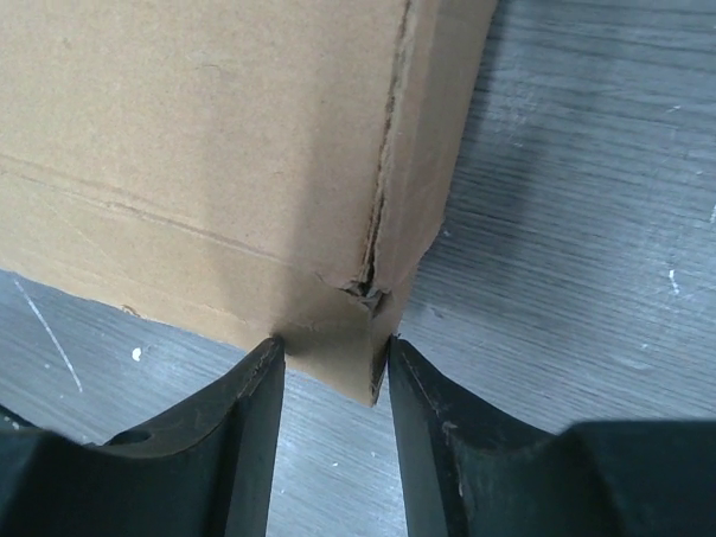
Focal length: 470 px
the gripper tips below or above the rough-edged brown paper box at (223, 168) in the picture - below
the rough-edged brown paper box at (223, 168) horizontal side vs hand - left
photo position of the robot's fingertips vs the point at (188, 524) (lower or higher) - higher
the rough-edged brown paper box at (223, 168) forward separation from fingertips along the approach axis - 1.0 cm
